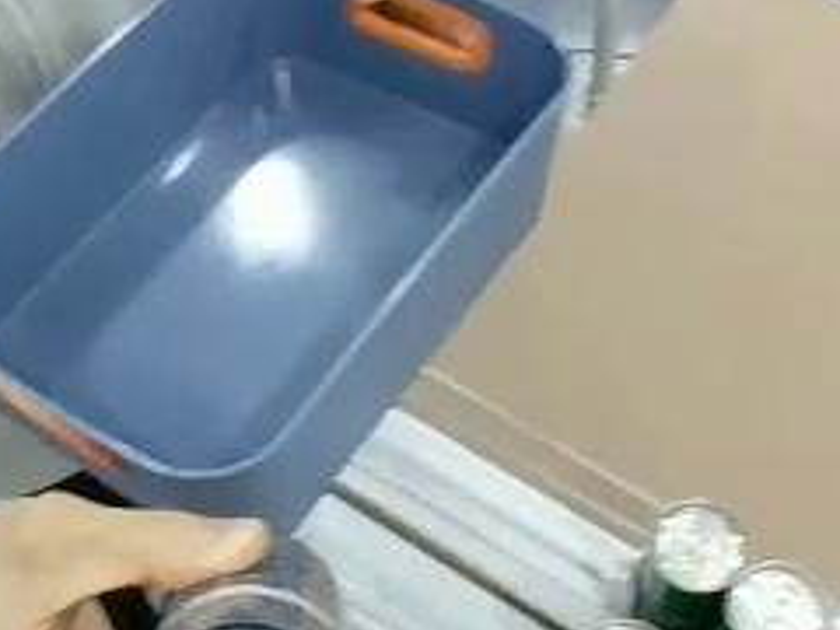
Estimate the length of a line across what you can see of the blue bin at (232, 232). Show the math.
Physical span ~ 20.7 cm
Opposite edges: (82, 67), (436, 348)
Span in the image = sqrt((436 - 82)**2 + (348 - 67)**2) = 452 px
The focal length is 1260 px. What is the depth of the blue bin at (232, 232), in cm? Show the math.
Distance from the camera = focal length * physical span / span in the image = 1260 * 20.7 / 452 = 57.7 cm
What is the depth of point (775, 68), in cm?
95.4
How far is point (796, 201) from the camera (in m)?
0.894
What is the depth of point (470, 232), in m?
0.522
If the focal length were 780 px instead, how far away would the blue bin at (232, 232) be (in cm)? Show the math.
Distance from the camera = focal length * physical span / span in the image = 780 * 20.7 / 452 = 35.7 cm
